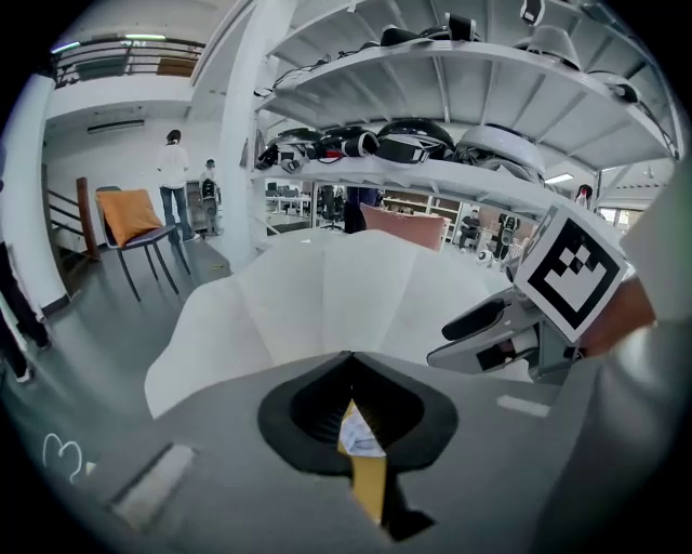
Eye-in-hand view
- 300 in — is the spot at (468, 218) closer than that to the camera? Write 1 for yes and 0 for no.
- 1
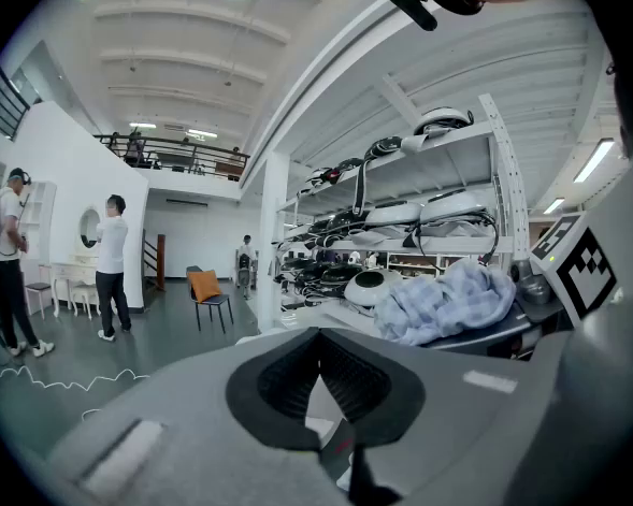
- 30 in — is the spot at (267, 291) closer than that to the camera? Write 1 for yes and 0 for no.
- 0
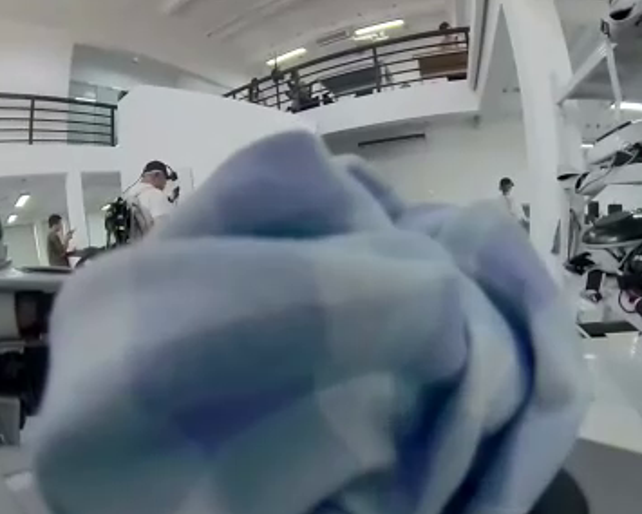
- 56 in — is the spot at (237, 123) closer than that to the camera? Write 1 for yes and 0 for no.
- 0
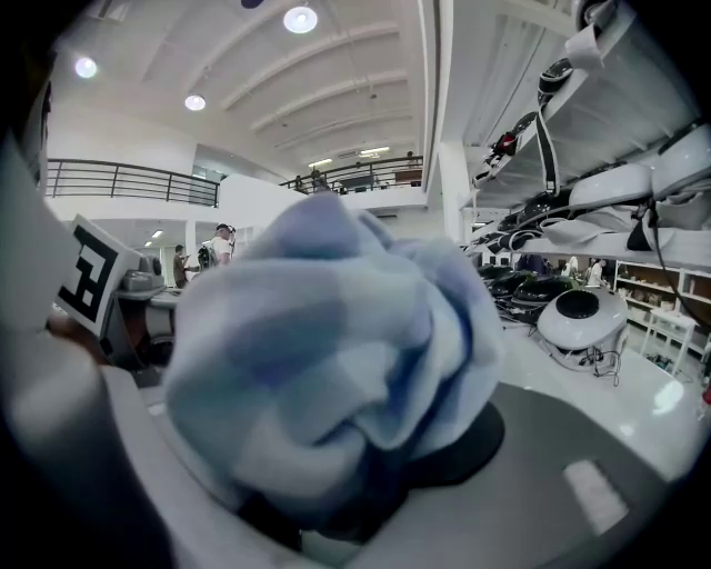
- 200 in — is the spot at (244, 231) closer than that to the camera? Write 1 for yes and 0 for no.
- 1
